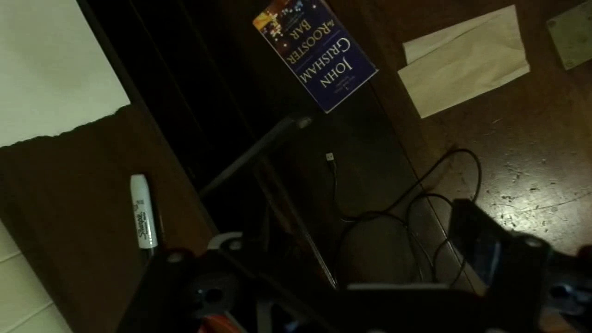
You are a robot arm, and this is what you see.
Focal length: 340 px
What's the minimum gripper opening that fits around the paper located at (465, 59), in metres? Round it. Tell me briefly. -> Roughly 0.11 m.
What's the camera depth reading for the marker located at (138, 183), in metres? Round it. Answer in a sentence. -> It's about 0.38 m away.
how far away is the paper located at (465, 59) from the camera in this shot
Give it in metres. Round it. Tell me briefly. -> Approximately 0.53 m.
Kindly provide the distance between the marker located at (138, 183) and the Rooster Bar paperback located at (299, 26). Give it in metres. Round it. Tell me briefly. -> Somewhere around 0.34 m.
